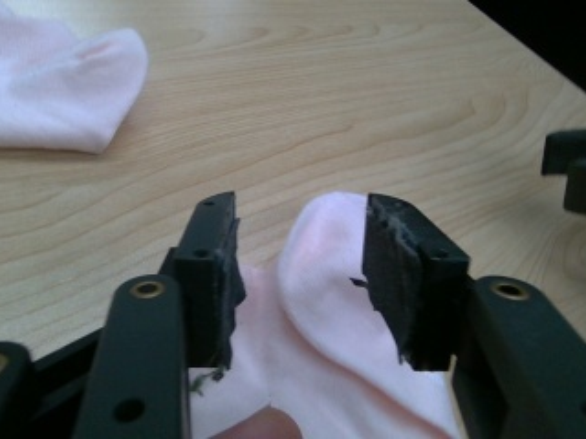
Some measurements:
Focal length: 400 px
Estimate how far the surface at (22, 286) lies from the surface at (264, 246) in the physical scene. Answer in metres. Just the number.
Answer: 0.084
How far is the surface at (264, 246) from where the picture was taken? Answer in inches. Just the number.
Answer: 6.2
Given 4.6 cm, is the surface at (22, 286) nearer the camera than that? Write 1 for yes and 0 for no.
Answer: 0
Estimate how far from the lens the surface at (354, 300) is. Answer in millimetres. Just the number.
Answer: 144
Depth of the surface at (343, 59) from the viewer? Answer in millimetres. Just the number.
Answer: 277
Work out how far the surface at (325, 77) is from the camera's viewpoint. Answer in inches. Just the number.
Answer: 10.0
